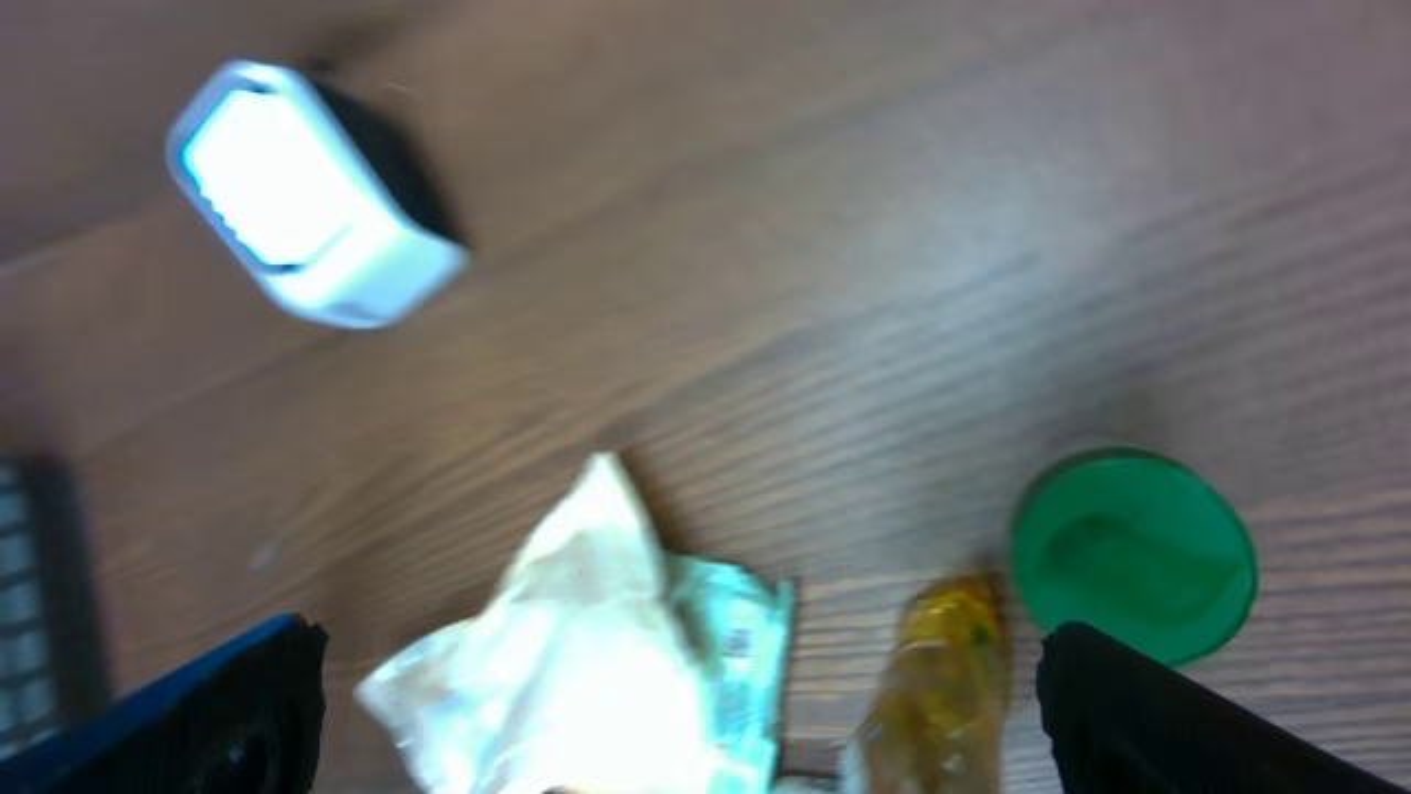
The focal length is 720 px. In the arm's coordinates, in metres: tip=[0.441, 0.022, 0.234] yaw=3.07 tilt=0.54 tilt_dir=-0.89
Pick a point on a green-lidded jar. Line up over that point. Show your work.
Green-lidded jar: pixel (1134, 548)
Spot straight below the gripper: (908, 450)
Offset right in the picture ~ 0.076 m
Offset up in the picture ~ -0.017 m
Picture right, in the arm's axes = (cos(yaw), sin(yaw)) = (cos(3.07), sin(3.07)) = (-0.997, 0.072)
Picture up, in the arm's axes = (-sin(yaw), cos(yaw)) = (-0.072, -0.997)
Move = offset right * picture right + offset up * picture up = 0.076 * (-0.997, 0.072) + (-0.017) * (-0.072, -0.997) = (-0.075, 0.022) m
Target = tip + move = (0.441, 0.022) + (-0.075, 0.022) = (0.366, 0.044) m
Distance to move = sqrt((-0.075)**2 + 0.022**2) = 0.078 m
Lined up before the move (within 0.02 m)? 0.078 >= 0.02, so no
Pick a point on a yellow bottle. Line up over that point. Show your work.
Yellow bottle: pixel (922, 748)
Spot straight below the gripper: (908, 450)
Offset right in the picture ~ 0.018 m
Offset up in the picture ~ -0.079 m
Picture right, in the arm's axes = (cos(yaw), sin(yaw)) = (cos(3.07), sin(3.07)) = (-0.997, 0.072)
Picture up, in the arm's axes = (-sin(yaw), cos(yaw)) = (-0.072, -0.997)
Move = offset right * picture right + offset up * picture up = 0.018 * (-0.997, 0.072) + (-0.079) * (-0.072, -0.997) = (-0.012, 0.080) m
Target = tip + move = (0.441, 0.022) + (-0.012, 0.080) = (0.429, 0.102) m
Distance to move = sqrt((-0.012)**2 + 0.080**2) = 0.081 m
Lined up before the move (within 0.02 m)? 0.081 >= 0.02, so no
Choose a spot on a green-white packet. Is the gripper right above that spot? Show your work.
Green-white packet: pixel (733, 609)
Spot straight below the gripper: (908, 450)
Offset right in the picture ~ -0.075 m
Offset up in the picture ~ -0.077 m
Picture right, in the arm's axes = (cos(yaw), sin(yaw)) = (cos(3.07), sin(3.07)) = (-0.997, 0.072)
Picture up, in the arm's axes = (-sin(yaw), cos(yaw)) = (-0.072, -0.997)
Move = offset right * picture right + offset up * picture up = -0.075 * (-0.997, 0.072) + (-0.077) * (-0.072, -0.997) = (0.080, 0.071) m
Target = tip + move = (0.441, 0.022) + (0.080, 0.071) = (0.521, 0.093) m
Distance to move = sqrt(0.080**2 + 0.071**2) = 0.107 m
Lined up (within 0.02 m)? 0.107 >= 0.02, so no
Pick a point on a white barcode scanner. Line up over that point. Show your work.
White barcode scanner: pixel (296, 173)
Spot straight below the gripper: (908, 450)
Offset right in the picture ~ -0.294 m
Offset up in the picture ~ 0.134 m
Picture right, in the arm's axes = (cos(yaw), sin(yaw)) = (cos(3.07), sin(3.07)) = (-0.997, 0.072)
Picture up, in the arm's axes = (-sin(yaw), cos(yaw)) = (-0.072, -0.997)
Move = offset right * picture right + offset up * picture up = -0.294 * (-0.997, 0.072) + 0.134 * (-0.072, -0.997) = (0.283, -0.155) m
Target = tip + move = (0.441, 0.022) + (0.283, -0.155) = (0.724, -0.133) m
Distance to move = sqrt(0.283**2 + (-0.155)**2) = 0.323 m
Lined up before the move (within 0.02 m)? 0.323 >= 0.02, so no
